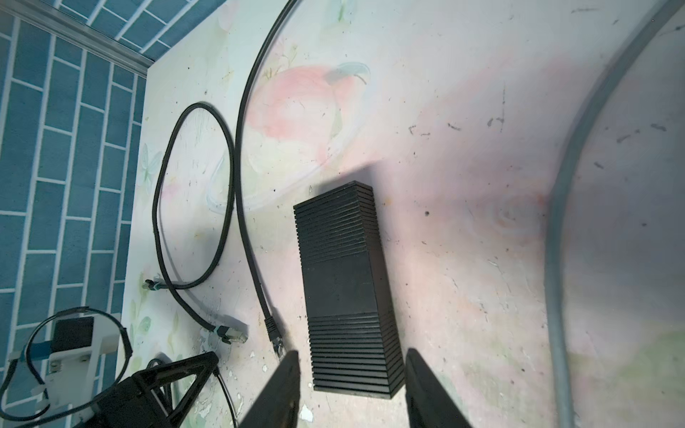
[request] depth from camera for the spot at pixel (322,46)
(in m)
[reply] Estimated at 0.247 metres.
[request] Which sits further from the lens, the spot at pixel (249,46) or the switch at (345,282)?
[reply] The farther one is the spot at pixel (249,46).
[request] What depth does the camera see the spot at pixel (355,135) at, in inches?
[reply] 8.5 inches.
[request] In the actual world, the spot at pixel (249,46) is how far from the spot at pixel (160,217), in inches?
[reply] Estimated: 12.3 inches.
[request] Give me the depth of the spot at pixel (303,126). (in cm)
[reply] About 25.2 centimetres from the camera.
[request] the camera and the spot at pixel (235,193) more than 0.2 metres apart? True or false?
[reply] True
